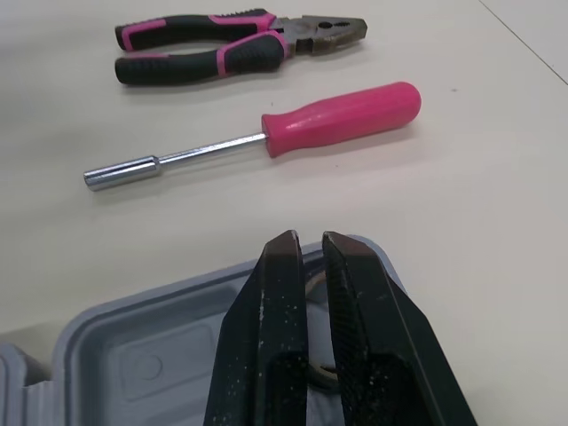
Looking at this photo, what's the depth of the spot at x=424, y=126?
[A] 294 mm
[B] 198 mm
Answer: B
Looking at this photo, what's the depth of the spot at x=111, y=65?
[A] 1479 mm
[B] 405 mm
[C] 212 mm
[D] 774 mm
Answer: C
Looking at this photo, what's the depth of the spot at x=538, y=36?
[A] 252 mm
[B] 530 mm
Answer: A
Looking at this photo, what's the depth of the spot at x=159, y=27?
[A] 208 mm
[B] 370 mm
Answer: A
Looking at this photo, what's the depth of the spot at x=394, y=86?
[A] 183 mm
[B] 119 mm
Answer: A
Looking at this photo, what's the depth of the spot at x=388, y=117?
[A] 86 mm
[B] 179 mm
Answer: B
